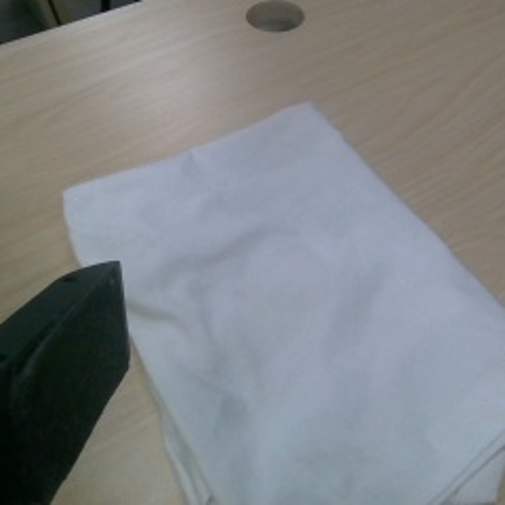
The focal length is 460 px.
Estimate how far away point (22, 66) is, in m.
0.349
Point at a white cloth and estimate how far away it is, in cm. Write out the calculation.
Location: (320, 331)
Opposite edges: (159, 400), (459, 263)
Apparent size = √((459 − 159)² + (400 − 263)²) = 330 px
Physical size ≈ 16.5 cm
Depth = focal length × physical size / apparent size = 460 × 16.5 / 330 = 23.0 cm
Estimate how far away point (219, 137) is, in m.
0.282
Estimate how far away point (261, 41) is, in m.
0.367
